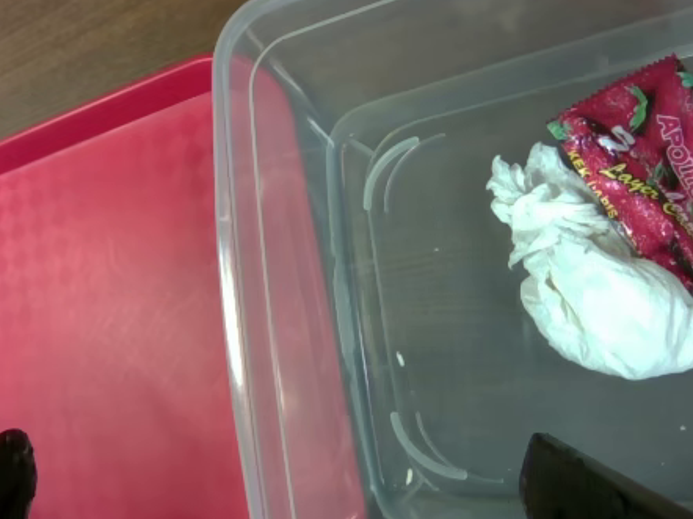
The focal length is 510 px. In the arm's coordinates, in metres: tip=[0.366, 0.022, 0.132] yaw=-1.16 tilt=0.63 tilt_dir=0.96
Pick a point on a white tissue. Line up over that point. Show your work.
White tissue: at (612, 308)
Spot straight below the gripper: (391, 378)
Gap right in the image ~ 0.076 m
Gap up in the image ~ 0.029 m
Image right, in the arm's axes = (cos(yaw), sin(yaw)) = (cos(-1.16), sin(-1.16)) = (0.399, -0.917)
Image up, in the arm's axes = (-sin(yaw), cos(yaw)) = (0.917, 0.399)
Move = gap right * image right + gap up * image up = 0.076 * (0.399, -0.917) + 0.029 * (0.917, 0.399) = (0.057, -0.058) m
Goal = tip + move = (0.366, 0.022) + (0.057, -0.058) = (0.423, -0.036) m
Distance to move = sqrt(0.057**2 + (-0.058)**2) = 0.081 m
Lined up already (within 0.02 m)? 0.081 >= 0.02, so no
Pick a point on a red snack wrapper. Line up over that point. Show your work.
Red snack wrapper: at (653, 156)
Spot straight below the gripper: (391, 378)
Gap right in the image ~ 0.095 m
Gap up in the image ~ 0.082 m
Image right, in the arm's axes = (cos(yaw), sin(yaw)) = (cos(-1.16), sin(-1.16)) = (0.399, -0.917)
Image up, in the arm's axes = (-sin(yaw), cos(yaw)) = (0.917, 0.399)
Move = gap right * image right + gap up * image up = 0.095 * (0.399, -0.917) + 0.082 * (0.917, 0.399) = (0.113, -0.054) m
Goal = tip + move = (0.366, 0.022) + (0.113, -0.054) = (0.479, -0.032) m
Distance to move = sqrt(0.113**2 + (-0.054)**2) = 0.125 m
Lined up already (within 0.02 m)? 0.125 >= 0.02, so no
